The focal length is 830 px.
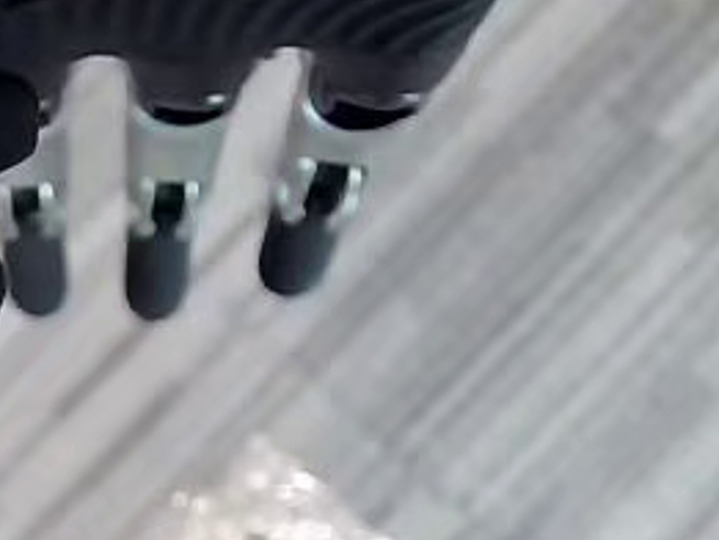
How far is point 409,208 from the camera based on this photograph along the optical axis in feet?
2.151

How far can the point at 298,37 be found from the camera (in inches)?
3.33

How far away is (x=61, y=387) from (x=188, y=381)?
0.311 feet

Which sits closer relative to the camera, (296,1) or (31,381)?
(296,1)

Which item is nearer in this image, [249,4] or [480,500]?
[249,4]

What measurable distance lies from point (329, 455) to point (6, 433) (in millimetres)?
232

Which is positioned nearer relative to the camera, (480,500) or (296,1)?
(296,1)

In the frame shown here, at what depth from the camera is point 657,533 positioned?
591 millimetres

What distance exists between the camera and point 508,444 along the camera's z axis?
1.952ft

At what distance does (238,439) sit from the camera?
0.576 metres

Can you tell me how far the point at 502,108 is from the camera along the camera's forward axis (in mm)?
691

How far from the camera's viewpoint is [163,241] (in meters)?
0.215

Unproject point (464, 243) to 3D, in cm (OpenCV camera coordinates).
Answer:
(6.8, -1.6, 64.5)

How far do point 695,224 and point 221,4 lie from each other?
2.082ft

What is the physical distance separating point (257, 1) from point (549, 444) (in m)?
0.556

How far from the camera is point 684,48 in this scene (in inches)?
28.06

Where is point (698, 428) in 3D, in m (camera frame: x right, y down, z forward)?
(0.214, 0.108, 0.618)

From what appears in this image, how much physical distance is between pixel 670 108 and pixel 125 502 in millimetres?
470

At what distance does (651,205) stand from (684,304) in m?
0.073

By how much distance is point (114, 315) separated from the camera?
0.606 meters

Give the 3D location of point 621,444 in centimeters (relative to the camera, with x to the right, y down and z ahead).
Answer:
(16.7, 11.8, 60.6)
